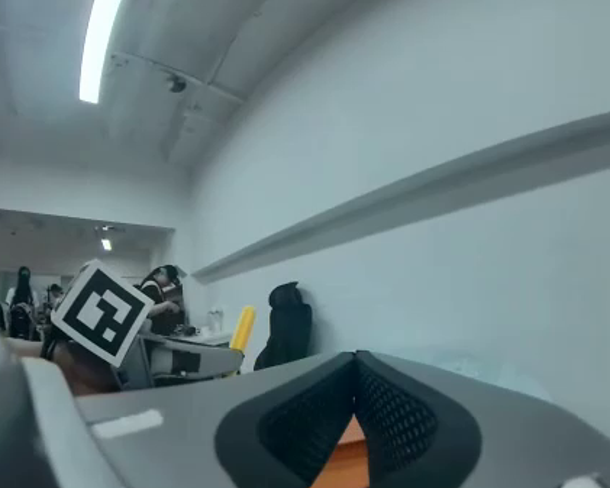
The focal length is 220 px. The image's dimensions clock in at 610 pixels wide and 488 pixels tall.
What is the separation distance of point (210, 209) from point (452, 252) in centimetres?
243.2

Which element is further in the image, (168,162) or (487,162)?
(168,162)

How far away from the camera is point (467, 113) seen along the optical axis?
632 millimetres

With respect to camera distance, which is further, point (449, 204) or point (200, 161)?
point (200, 161)

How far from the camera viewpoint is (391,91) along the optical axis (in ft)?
2.926

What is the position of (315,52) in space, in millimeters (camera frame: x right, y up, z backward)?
(1, 1449, -1378)

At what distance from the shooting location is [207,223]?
2.527 m

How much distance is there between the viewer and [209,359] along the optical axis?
22.0 centimetres

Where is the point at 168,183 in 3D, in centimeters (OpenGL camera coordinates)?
(-206.4, 89.2, -313.0)

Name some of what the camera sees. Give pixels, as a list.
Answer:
- orange box (338, 472)

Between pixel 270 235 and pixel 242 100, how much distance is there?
5.276ft

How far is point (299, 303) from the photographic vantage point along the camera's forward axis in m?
1.364

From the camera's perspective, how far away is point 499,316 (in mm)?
618

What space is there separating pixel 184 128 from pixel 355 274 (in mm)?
2717

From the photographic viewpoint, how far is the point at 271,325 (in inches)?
59.33

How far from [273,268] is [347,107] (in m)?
1.242

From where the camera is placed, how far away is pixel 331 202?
3.719ft

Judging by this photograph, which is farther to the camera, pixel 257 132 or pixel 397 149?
pixel 257 132
